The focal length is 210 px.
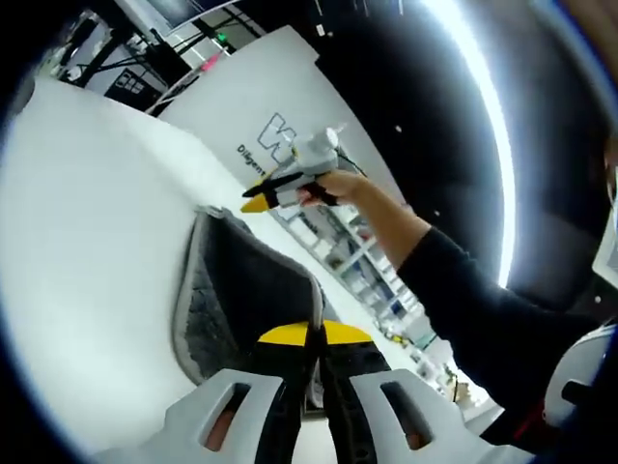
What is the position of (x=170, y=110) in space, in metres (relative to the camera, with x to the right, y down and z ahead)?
(-1.779, -1.510, 1.771)

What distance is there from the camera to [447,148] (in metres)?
2.011

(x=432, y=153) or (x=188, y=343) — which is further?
(x=432, y=153)

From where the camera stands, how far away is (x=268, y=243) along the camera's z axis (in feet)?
1.775

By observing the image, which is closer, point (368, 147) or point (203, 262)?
point (203, 262)

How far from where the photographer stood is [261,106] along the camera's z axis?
2283mm

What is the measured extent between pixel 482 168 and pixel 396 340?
2212 millimetres

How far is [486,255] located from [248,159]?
420.9 centimetres

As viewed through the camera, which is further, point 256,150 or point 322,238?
point 322,238

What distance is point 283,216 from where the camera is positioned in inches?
102.00

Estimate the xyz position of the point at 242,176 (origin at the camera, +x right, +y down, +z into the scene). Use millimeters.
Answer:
(-925, -729, 2554)

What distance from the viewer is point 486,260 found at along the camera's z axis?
2.759 metres

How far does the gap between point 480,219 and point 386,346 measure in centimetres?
277.6

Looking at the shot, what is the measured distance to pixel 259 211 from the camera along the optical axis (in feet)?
1.098

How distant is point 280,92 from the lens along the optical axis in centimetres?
228.3

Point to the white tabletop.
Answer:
(87, 251)

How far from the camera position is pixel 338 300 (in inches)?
30.46

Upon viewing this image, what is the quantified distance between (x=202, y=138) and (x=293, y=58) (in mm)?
1670
